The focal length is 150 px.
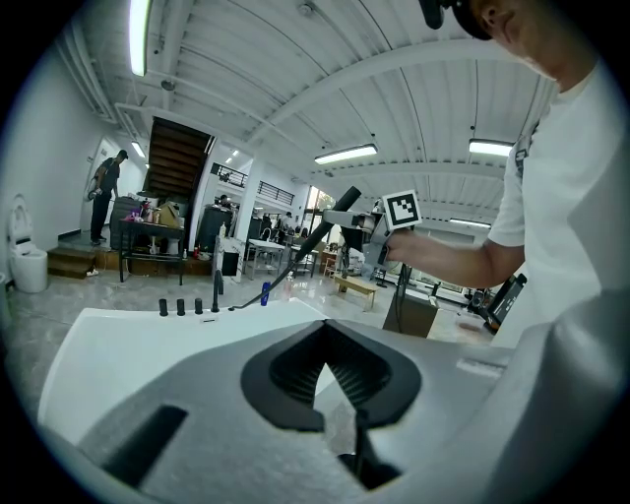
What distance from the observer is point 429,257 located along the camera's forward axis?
0.260m

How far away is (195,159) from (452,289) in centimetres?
890.3

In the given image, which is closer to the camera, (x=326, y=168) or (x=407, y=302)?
(x=407, y=302)

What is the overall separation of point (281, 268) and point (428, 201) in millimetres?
4645

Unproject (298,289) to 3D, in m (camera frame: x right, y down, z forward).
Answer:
(-0.454, 0.889, 3.193)

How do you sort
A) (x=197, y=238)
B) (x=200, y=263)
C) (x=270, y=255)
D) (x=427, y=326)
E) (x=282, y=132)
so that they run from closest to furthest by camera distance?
(x=427, y=326), (x=282, y=132), (x=200, y=263), (x=197, y=238), (x=270, y=255)

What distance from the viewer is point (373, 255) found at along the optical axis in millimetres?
296

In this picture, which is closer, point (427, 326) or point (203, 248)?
point (427, 326)

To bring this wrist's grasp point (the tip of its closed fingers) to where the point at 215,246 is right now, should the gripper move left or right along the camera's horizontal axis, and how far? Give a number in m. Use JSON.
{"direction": "left", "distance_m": 2.017}

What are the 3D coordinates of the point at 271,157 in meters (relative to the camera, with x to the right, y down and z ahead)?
(-1.086, -2.071, 2.961)

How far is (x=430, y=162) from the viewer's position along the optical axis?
2.047 metres

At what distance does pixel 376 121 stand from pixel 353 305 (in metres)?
3.243

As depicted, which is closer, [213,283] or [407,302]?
[407,302]

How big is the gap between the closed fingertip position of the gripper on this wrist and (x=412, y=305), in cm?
161.2

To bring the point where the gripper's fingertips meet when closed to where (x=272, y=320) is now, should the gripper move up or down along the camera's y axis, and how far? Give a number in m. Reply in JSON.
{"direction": "down", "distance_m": 0.418}

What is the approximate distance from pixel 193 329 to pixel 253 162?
3.196 metres

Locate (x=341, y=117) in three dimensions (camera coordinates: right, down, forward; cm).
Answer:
(31.3, -191.6, 172.6)

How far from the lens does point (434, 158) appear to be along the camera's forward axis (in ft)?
6.290

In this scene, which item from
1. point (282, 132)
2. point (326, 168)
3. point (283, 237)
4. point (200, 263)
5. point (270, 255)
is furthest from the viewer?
point (283, 237)

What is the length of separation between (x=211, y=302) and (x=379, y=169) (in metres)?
3.719

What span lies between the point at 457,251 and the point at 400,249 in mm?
121

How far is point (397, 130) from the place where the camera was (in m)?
1.652

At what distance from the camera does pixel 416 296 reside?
4.812 ft

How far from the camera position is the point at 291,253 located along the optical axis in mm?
4152

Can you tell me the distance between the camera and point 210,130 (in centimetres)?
192.1

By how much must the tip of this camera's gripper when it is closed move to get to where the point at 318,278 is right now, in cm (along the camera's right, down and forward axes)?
(-3.6, 81.2, 434.6)

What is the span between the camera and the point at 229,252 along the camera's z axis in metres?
2.352
